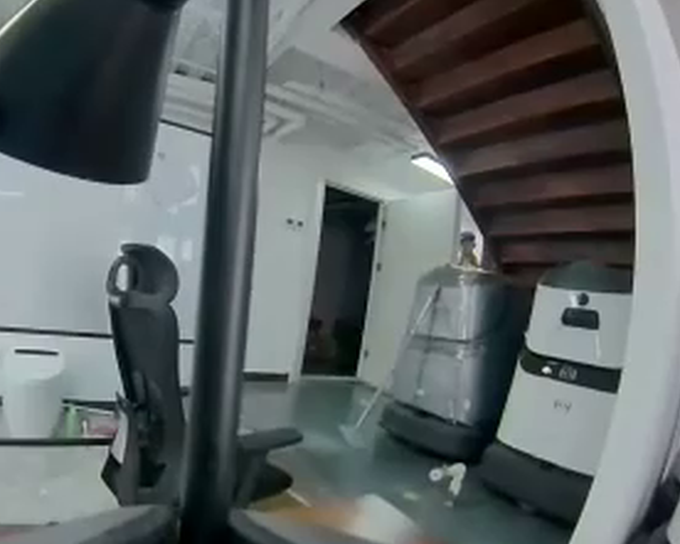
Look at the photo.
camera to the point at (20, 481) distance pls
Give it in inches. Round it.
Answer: Somewhere near 44 inches.
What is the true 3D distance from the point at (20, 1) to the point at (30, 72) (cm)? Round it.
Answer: Roughly 298 centimeters in a straight line.
